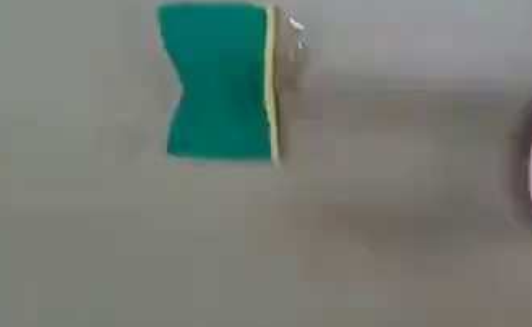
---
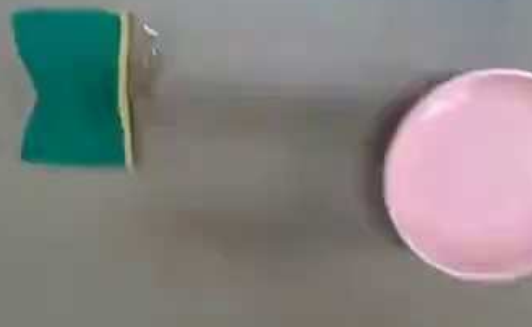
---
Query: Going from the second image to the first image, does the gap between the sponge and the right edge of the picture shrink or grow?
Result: shrink
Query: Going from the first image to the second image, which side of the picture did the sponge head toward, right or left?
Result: left
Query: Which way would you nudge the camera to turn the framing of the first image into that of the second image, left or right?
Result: right
